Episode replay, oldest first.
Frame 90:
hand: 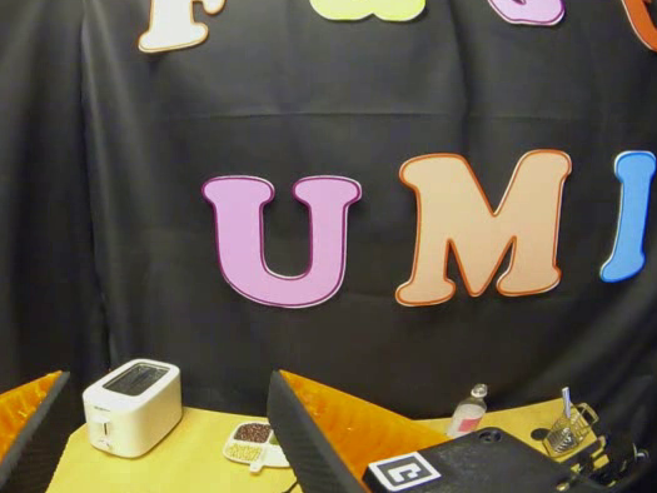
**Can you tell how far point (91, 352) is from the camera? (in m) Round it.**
0.78 m.

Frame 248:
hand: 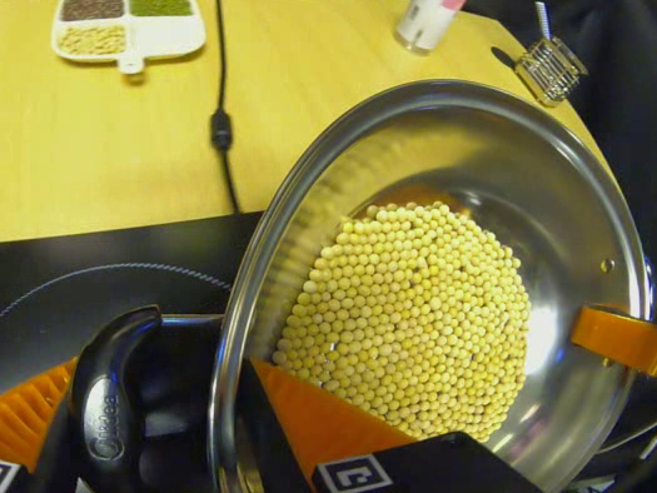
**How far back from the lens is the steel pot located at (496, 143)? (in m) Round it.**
0.21 m.

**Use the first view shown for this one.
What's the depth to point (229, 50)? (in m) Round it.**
0.69 m.

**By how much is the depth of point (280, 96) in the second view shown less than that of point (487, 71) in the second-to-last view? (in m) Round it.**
0.29 m.

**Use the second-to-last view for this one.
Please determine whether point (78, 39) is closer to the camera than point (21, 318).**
No.

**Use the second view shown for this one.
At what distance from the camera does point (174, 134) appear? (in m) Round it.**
0.30 m.

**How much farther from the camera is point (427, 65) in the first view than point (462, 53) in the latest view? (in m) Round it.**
0.11 m.

